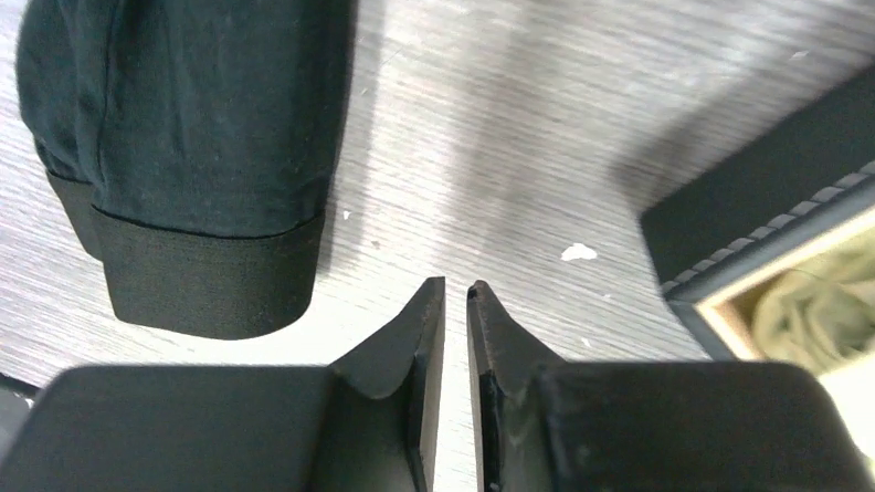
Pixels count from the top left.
the dark cloth at (183, 58) left-right relation to gripper: Left.
TCP to the dark cloth at (183, 58) along tool axis: 3.3 cm.
